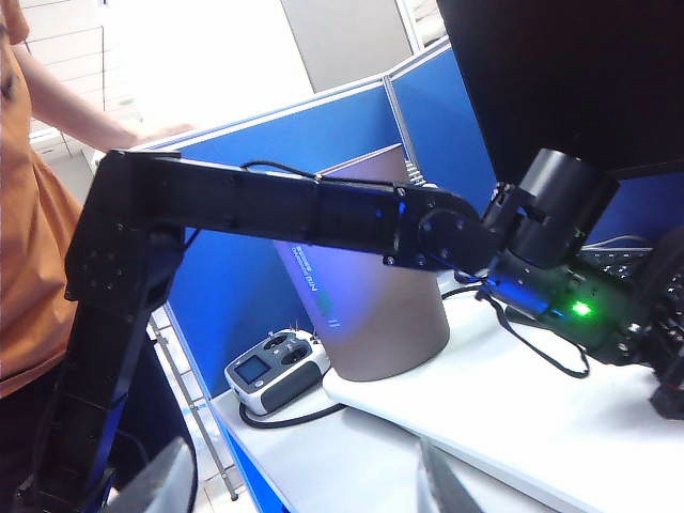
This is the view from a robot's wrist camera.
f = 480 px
Input: Work out how far the spot at pixel column 305, row 446 is from the pink trash can at pixel column 374, row 310.
Output: 7.8 in
Input: Looking from the camera, how much further away is the handheld controller at pixel column 276, row 370 than the pink trash can at pixel column 374, row 310?
Output: 7.5 in
Input: camera to the spot at pixel column 642, row 305 distance pls
Output: 13.1 in
Input: Where along the depth axis is the spot at pixel column 187, row 61, counting from the camera?
Output: 80.5 in
Input: How far off is the spot at pixel column 484, row 70 from whoever took this picture?
Output: 24.6 in
Input: Is it the spot at pixel column 425, row 347 or the spot at pixel column 342, row 107 that's closer to the camera?
Output: the spot at pixel column 425, row 347
Input: what's the real distance the handheld controller at pixel column 276, row 370 to the spot at pixel column 484, row 70
Output: 20.5 in
Input: Along the viewing direction, how far away is the spot at pixel column 488, row 125?
Output: 25.9 in
